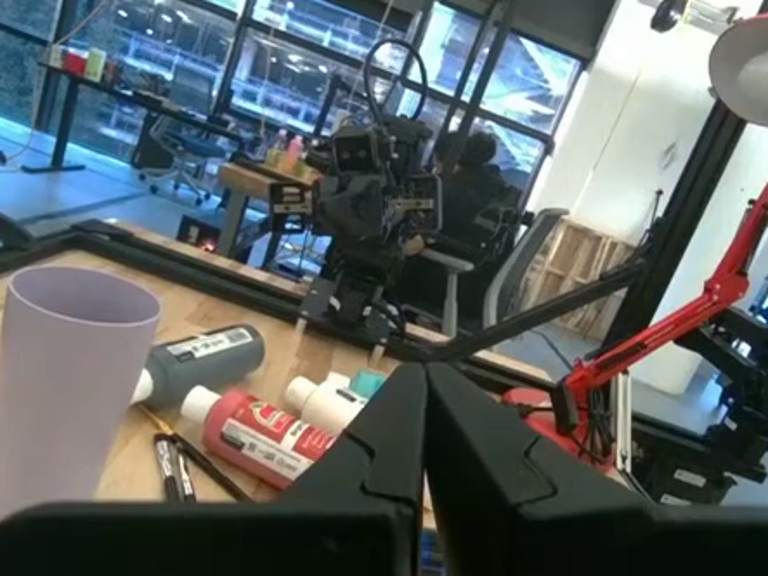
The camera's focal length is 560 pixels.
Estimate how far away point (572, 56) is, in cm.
440.3
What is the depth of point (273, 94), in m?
4.265
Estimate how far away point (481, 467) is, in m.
0.070
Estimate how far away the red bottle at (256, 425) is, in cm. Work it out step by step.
Physical span: about 4.7 cm
Edges: (238, 463), (268, 403)
Apparent span = sqrt((268 - 238)^2 + (463 - 403)^2) = 67 px
Depth = focal length * physical span / apparent span = 560 * 4.7 / 67 = 39.3 cm
